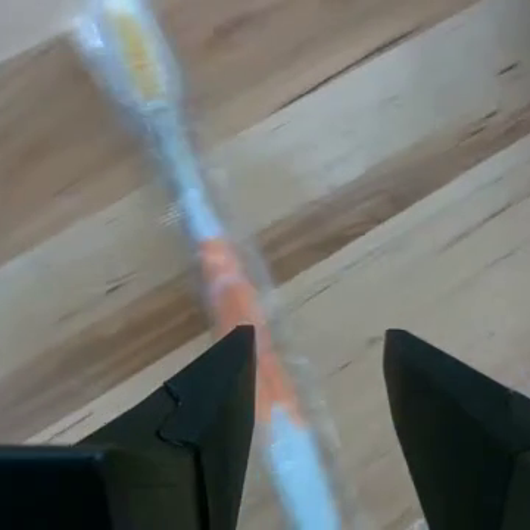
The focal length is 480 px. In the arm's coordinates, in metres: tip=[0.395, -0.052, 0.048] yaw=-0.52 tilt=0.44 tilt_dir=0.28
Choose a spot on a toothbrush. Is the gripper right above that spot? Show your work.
Toothbrush: at (121, 41)
Going straight down, the gripper lands at: (272, 328)
Error right in the image ≈ -0.042 m
Error up in the image ≈ 0.079 m
Image right, in the arm's axes = (cos(yaw), sin(yaw)) = (cos(-0.52), sin(-0.52)) = (0.868, -0.497)
Image up, in the arm's axes = (-sin(yaw), cos(yaw)) = (0.497, 0.868)
Move = error right * image right + error up * image up = -0.042 * (0.868, -0.497) + 0.079 * (0.497, 0.868) = (0.003, 0.089) m
Target = tip + move = (0.395, -0.052) + (0.003, 0.089) = (0.398, 0.037) m
Length of the move = sqrt(0.003^2 + 0.089^2) = 0.089 m
Lined up (within 0.02 m)? 0.089 >= 0.02, so no
